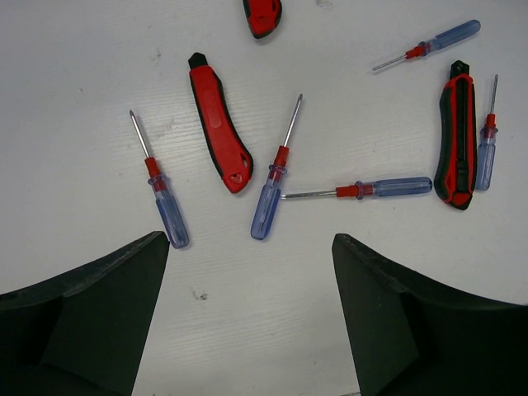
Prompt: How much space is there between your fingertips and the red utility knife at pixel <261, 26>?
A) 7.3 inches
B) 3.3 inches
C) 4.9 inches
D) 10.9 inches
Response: D

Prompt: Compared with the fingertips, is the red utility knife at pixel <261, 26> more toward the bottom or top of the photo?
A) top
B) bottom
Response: A

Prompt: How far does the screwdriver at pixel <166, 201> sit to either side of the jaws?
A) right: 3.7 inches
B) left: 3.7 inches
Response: B

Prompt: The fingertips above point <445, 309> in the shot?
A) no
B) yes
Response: B

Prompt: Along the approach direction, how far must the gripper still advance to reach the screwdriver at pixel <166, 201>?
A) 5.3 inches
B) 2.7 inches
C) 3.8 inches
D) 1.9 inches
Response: A

